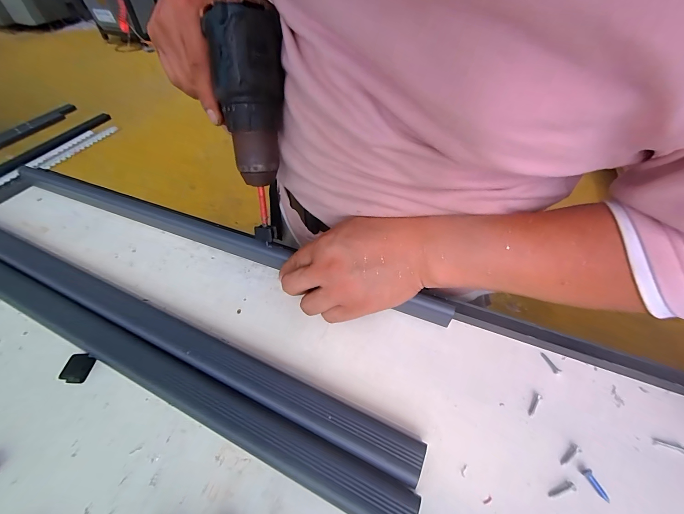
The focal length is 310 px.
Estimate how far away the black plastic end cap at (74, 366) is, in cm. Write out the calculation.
Endpoints: (86, 353), (68, 383)
True size ≈ 3.0 cm
Size in pixels = √((86 − 68)² + (383 − 353)²) = 35 px
Depth = focal length × true size / size in pixels = 310 × 3.0 / 35 = 26.6 cm
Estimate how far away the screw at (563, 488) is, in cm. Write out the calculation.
Endpoints: (547, 494), (575, 485)
True size ≈ 2.0 cm
Size in pixels = √((575 − 547)² + (494 − 485)²) = 29 px
Depth = focal length × true size / size in pixels = 310 × 2.0 / 29 = 21.4 cm
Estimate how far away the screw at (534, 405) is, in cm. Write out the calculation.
Endpoints: (538, 392), (531, 416)
True size ≈ 2.0 cm
Size in pixels = √((538 − 531)² + (416 − 392)²) = 25 px
Depth = focal length × true size / size in pixels = 310 × 2.0 / 25 = 24.8 cm
